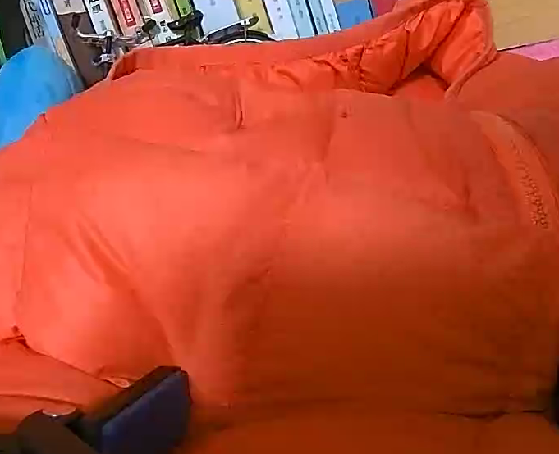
What's the range from the camera to the jacket near (363, 226), in mm?
Answer: 136
What's the distance to the spot at pixel (92, 248) from the camera position, in mm?
Answer: 140
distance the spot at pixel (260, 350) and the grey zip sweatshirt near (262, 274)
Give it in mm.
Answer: no grey zip sweatshirt in this image
